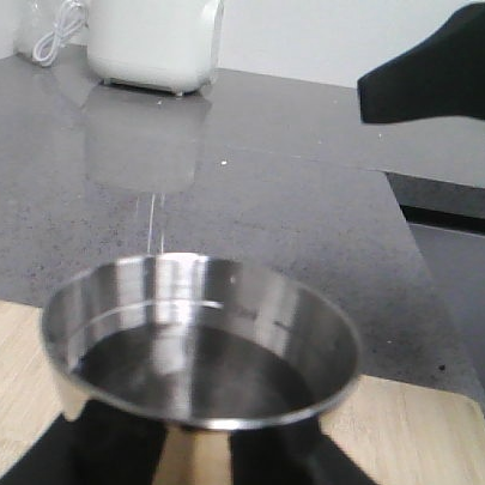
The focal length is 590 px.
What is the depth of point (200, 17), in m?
0.87
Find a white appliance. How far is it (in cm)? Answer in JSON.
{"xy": [157, 44], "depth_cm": 88.4}
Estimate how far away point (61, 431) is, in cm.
9.4
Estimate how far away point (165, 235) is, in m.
0.48
